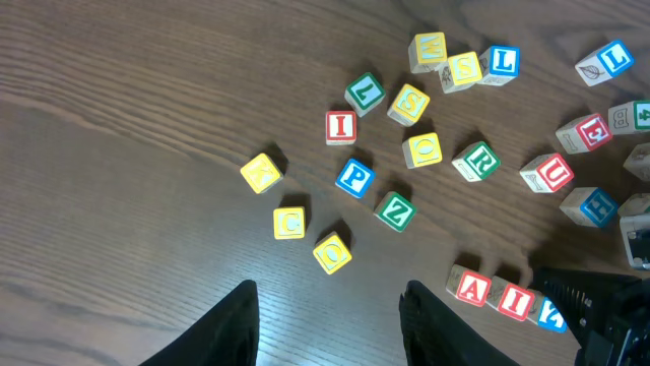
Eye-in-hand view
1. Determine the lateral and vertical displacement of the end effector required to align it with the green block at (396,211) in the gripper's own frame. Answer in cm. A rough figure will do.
right: 7 centimetres, then down: 10 centimetres
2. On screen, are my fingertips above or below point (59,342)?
above
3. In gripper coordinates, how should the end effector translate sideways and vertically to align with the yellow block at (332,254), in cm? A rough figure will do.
right: 1 centimetre / down: 14 centimetres
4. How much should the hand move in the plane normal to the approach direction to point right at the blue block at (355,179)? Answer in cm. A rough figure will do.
right: 3 centimetres, then down: 7 centimetres
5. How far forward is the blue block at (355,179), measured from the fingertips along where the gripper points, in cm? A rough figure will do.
23 centimetres
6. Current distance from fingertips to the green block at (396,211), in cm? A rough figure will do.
24 centimetres
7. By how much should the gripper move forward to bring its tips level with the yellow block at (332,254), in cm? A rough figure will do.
19 centimetres
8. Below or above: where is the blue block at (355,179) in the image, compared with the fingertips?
above
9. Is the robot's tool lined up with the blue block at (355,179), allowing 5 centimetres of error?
no
